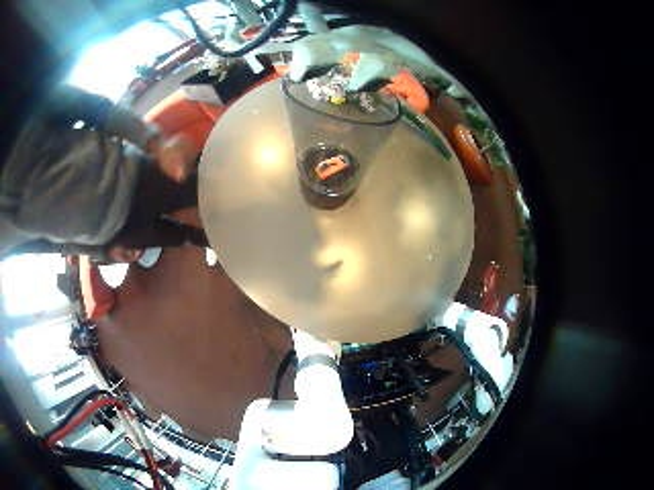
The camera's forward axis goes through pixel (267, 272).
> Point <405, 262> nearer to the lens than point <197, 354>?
Yep
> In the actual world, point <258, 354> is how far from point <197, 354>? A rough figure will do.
677 millimeters
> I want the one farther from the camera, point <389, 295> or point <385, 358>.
Point <385, 358>
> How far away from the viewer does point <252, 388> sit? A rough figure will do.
1288 millimeters
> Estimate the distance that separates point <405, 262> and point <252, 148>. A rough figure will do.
483 millimeters
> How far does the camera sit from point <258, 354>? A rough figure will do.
1261 millimeters
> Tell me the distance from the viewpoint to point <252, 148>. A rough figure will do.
338 millimeters
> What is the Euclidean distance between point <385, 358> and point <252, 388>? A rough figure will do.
1389 millimeters
